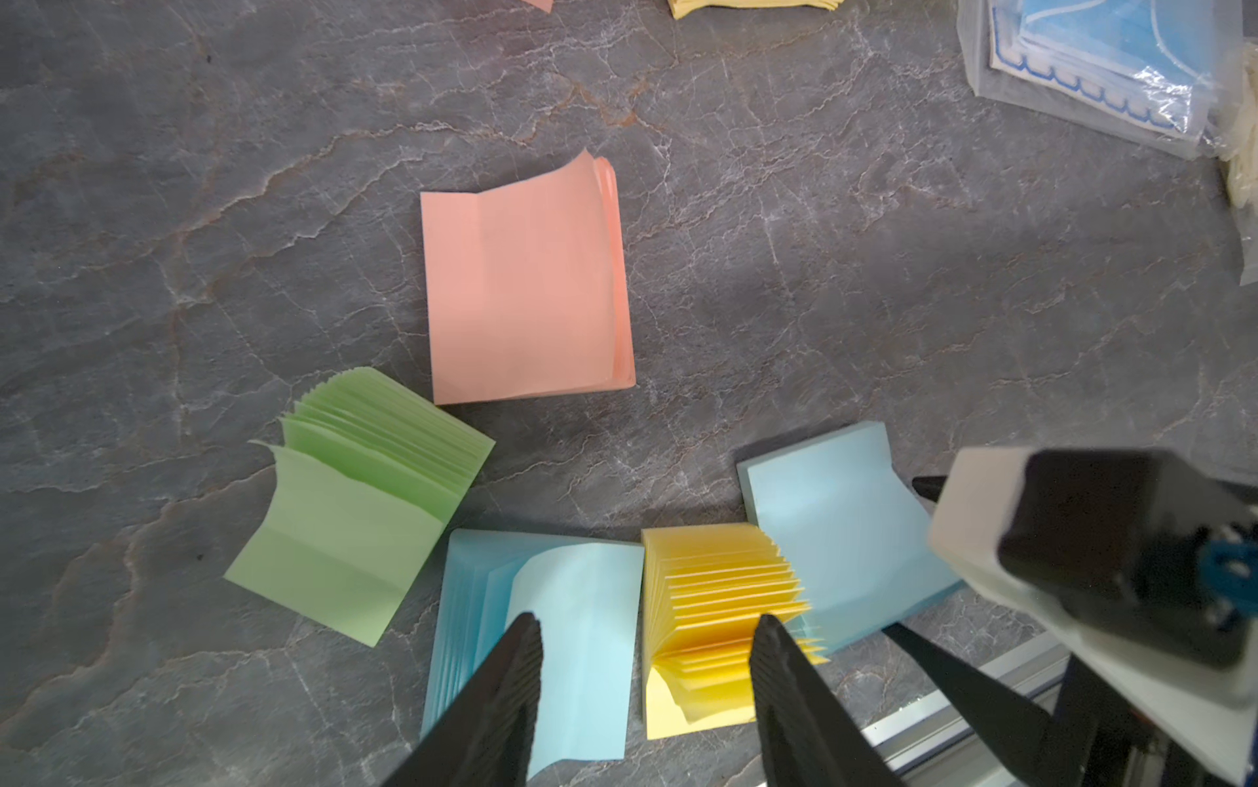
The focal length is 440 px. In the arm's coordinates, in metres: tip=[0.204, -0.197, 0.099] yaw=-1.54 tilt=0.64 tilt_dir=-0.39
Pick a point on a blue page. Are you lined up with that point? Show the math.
Blue page: pixel (832, 504)
Spot straight below the gripper: (579, 552)
Error right in the picture ≈ 0.121 m
Error up in the picture ≈ 0.012 m
Picture right, in the arm's axes = (cos(yaw), sin(yaw)) = (cos(-1.54), sin(-1.54)) = (0.031, -1.000)
Picture up, in the arm's axes = (-sin(yaw), cos(yaw)) = (1.000, 0.031)
Move = error right * picture right + error up * picture up = 0.121 * (0.031, -1.000) + 0.012 * (1.000, 0.031) = (0.016, -0.121) m
Goal = tip + move = (0.204, -0.197) + (0.016, -0.121) = (0.220, -0.318) m
Distance to move = sqrt(0.016^2 + (-0.121)^2) = 0.122 m
Lined up (within 0.02 m)? 0.122 >= 0.02, so no
